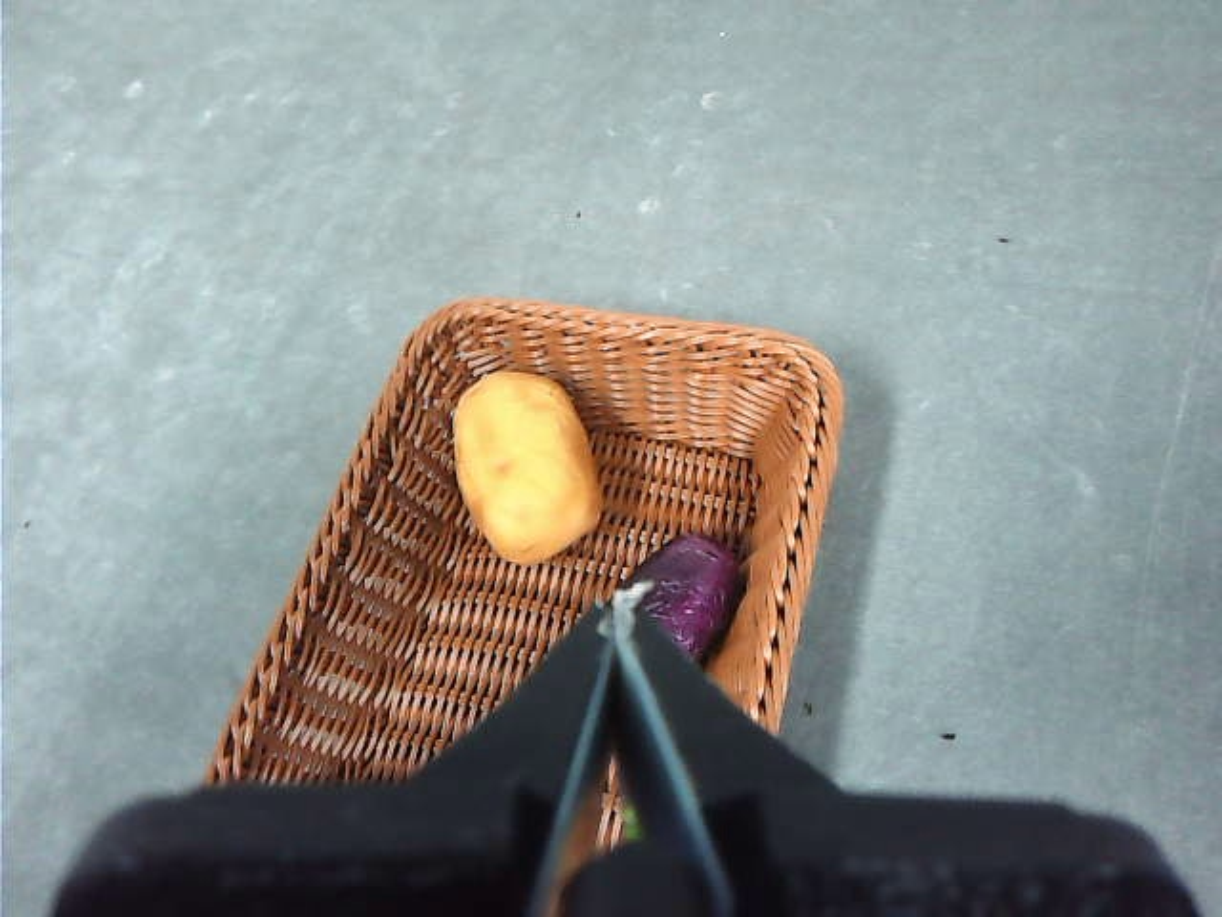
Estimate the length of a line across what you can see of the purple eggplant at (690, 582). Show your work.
Actual size ≈ 3.8 cm
Opposite edges: (660, 552), (730, 622)
Size in the image = √((730 − 660)² + (622 − 552)²) = 99 px
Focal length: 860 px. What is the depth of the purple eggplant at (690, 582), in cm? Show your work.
Depth = focal length × actual size / size in the image = 860 × 3.8 / 99 = 33.0 cm
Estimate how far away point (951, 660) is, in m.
0.345
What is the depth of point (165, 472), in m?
0.452
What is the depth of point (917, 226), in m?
0.442
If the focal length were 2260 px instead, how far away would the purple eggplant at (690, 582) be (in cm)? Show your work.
Depth = focal length × actual size / size in the image = 2260 × 3.8 / 99 = 86.7 cm
